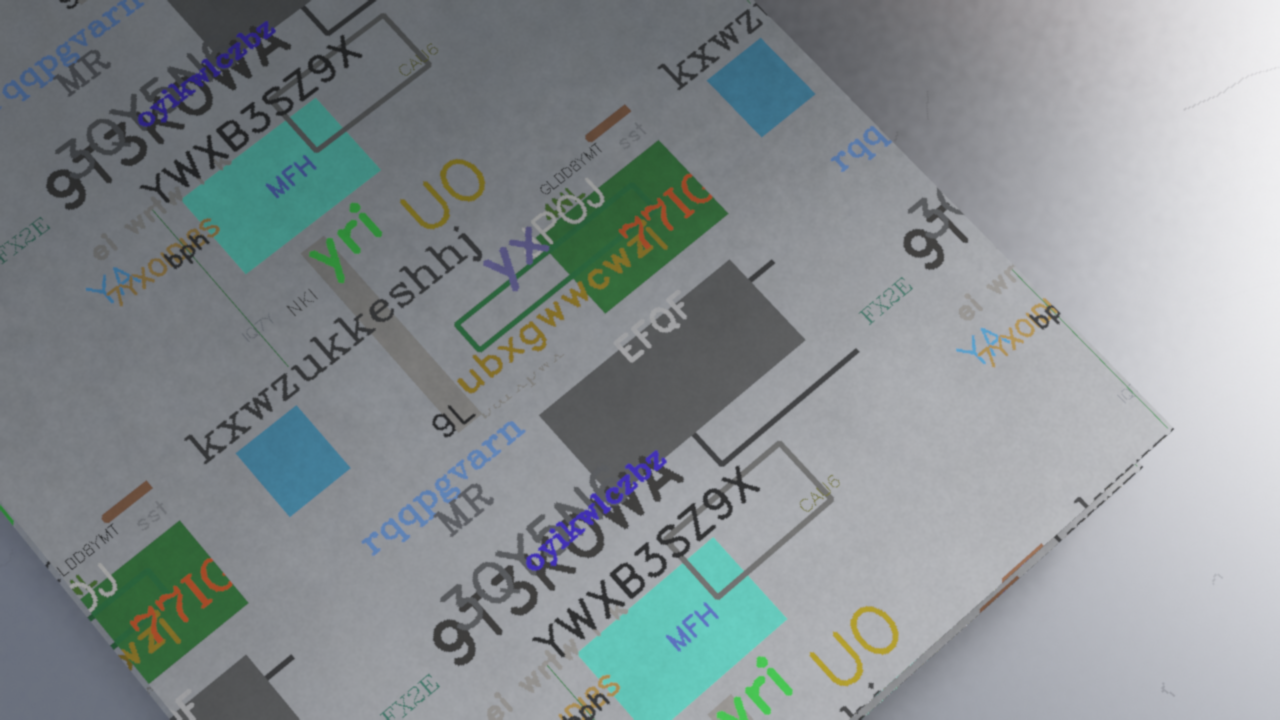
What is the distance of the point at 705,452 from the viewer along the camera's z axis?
1.352 ft

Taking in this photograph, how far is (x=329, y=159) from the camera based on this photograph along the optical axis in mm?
429

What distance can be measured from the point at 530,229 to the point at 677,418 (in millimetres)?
46

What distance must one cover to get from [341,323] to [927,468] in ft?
0.360

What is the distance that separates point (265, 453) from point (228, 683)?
0.042m

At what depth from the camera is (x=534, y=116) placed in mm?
433

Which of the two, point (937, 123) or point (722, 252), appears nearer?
point (722, 252)

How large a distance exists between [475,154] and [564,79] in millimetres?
23

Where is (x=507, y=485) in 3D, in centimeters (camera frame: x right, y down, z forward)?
(-2.4, 2.2, 40.9)

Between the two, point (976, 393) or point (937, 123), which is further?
point (937, 123)

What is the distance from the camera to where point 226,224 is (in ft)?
1.393

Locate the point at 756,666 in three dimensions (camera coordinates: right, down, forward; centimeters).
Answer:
(2.0, 5.4, 40.0)

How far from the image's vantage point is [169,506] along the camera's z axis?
0.407 meters

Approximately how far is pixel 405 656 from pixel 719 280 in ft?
0.295

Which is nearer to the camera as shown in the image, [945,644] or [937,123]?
[945,644]

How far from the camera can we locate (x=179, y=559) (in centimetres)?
40.4

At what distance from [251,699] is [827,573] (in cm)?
10.3

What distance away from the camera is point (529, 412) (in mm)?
414

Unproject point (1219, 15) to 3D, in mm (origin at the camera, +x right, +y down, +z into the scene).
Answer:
(119, -71, 471)

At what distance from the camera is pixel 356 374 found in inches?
16.36

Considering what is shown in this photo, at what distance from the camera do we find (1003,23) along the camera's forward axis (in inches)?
18.50
